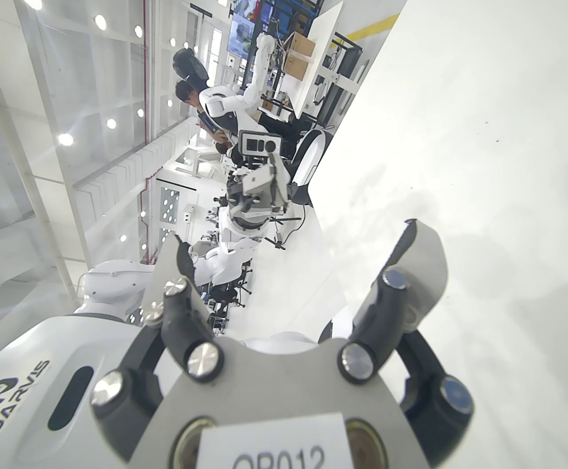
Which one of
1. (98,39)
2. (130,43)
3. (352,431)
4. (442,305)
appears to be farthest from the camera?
(130,43)

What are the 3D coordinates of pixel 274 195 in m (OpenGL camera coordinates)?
(-0.027, 0.027, -0.224)

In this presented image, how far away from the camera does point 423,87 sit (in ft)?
0.965

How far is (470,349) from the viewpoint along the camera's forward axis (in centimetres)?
17.5

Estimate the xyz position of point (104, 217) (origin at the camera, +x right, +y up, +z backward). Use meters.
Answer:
(-3.843, 0.033, -3.913)

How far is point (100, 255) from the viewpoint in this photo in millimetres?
4057

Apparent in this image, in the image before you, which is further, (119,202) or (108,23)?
(119,202)

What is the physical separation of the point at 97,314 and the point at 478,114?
67.8 centimetres

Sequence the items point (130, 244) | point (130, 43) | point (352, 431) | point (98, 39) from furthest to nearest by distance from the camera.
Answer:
1. point (130, 244)
2. point (130, 43)
3. point (98, 39)
4. point (352, 431)

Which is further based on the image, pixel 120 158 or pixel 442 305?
pixel 120 158

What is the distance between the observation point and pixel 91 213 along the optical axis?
11.931 feet

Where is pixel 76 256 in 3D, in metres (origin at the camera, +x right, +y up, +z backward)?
(-3.933, -0.655, -3.494)

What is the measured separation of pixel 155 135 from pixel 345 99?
488.5 centimetres

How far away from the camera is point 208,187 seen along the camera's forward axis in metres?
4.911

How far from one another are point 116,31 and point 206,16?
6.045ft

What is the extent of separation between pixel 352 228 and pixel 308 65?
1.420 m

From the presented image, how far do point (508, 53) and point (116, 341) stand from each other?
2.158ft

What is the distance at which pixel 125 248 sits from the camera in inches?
182.97

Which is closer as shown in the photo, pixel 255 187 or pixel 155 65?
pixel 255 187

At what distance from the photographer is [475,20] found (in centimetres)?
23.7

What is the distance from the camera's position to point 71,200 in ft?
10.439

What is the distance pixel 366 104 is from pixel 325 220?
0.923ft

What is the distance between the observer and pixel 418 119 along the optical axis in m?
0.292
